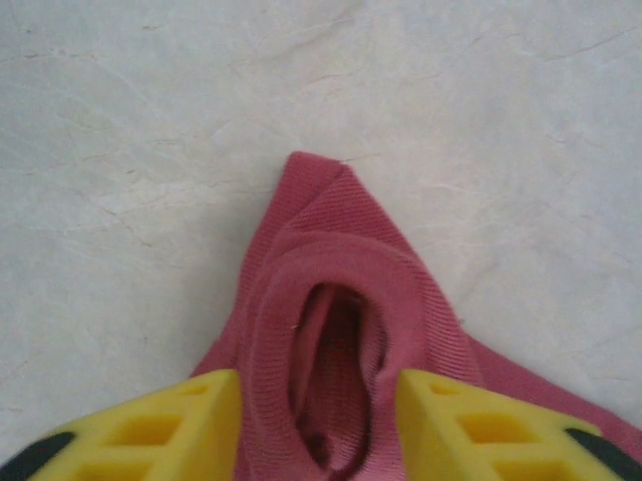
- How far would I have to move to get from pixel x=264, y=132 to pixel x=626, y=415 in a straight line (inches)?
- about 9.1in
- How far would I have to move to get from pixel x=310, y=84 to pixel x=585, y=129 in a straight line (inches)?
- about 5.4in
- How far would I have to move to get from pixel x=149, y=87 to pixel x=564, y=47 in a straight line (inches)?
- about 7.4in
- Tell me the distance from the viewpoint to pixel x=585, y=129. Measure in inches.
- about 7.5in
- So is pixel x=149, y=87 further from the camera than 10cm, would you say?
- yes
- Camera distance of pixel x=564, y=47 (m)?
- about 0.186m
